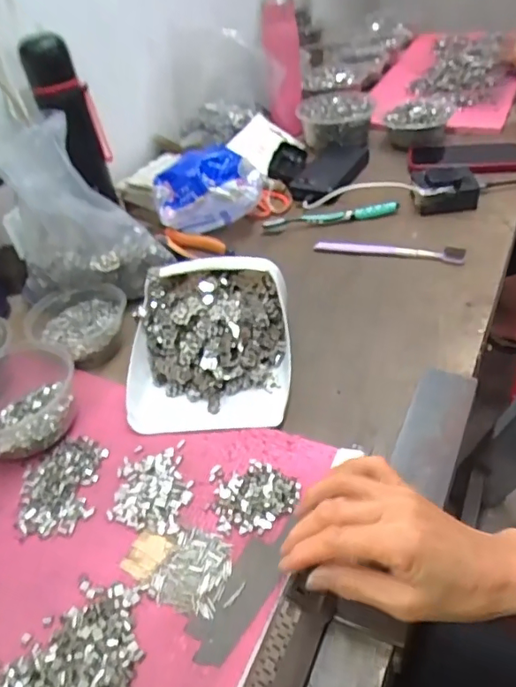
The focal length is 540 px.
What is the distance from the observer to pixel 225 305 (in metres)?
0.53

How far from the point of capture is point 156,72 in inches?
37.75

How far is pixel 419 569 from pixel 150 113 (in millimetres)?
957

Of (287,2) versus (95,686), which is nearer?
(95,686)

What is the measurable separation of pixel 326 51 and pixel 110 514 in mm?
1321

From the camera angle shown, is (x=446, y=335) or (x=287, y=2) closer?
(x=446, y=335)

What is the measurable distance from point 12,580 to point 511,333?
46.10 inches

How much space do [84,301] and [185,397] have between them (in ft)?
0.65

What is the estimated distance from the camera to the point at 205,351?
20.39 inches

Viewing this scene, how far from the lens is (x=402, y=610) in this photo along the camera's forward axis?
313mm

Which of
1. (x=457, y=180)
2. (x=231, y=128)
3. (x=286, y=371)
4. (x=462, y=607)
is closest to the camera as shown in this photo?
(x=462, y=607)

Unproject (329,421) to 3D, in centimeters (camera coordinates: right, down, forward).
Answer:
(6.4, 7.0, 48.3)

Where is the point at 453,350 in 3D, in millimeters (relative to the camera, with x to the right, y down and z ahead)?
(193, 7, 531)

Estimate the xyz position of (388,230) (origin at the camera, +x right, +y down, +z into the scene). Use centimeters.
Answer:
(17.3, -15.1, 71.2)

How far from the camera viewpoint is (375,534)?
316mm

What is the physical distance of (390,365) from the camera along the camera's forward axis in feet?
1.76

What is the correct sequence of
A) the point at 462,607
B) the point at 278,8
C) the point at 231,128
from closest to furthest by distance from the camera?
the point at 462,607
the point at 278,8
the point at 231,128

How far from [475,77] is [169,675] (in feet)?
3.70

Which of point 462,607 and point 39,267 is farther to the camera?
point 39,267

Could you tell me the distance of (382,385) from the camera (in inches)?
20.11

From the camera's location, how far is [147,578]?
1.271 ft

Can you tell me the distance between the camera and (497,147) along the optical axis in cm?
83.3

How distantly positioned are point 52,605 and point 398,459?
0.28m
